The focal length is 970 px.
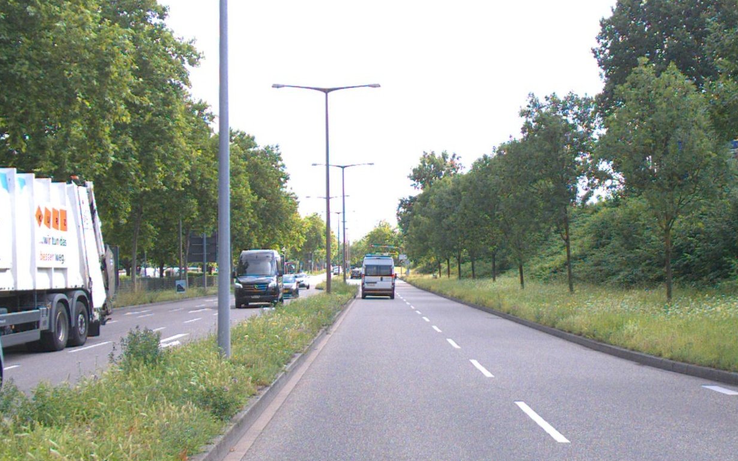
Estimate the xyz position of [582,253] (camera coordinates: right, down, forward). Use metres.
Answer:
(14.00, 1.46, 63.05)

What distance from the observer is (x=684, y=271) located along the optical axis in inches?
1463

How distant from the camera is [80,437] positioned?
666 cm

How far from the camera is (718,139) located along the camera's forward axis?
1737 cm

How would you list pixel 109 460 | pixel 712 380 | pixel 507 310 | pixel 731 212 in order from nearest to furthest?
pixel 109 460 < pixel 712 380 < pixel 731 212 < pixel 507 310

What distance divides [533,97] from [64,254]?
29.4m

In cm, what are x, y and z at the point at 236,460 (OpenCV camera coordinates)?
(-110, 183, 815)

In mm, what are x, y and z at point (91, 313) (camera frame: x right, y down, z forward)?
(-6379, 1823, 22790)

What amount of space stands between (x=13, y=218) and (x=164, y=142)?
1036 inches

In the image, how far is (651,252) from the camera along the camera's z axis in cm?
3814

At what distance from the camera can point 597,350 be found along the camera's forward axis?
2038 centimetres

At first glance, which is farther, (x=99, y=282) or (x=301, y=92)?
(x=301, y=92)

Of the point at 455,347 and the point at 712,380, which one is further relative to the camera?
the point at 455,347

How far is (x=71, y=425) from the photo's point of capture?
736 cm

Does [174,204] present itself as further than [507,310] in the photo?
Yes

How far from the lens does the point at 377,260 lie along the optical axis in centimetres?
6014

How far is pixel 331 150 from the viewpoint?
48787 mm

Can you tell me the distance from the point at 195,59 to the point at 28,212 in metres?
29.8

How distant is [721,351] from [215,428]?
1053cm

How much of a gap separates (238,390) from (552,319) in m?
18.3

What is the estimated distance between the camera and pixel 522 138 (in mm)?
46719

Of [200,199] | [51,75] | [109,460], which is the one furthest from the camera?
[200,199]

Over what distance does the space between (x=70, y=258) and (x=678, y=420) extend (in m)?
14.6
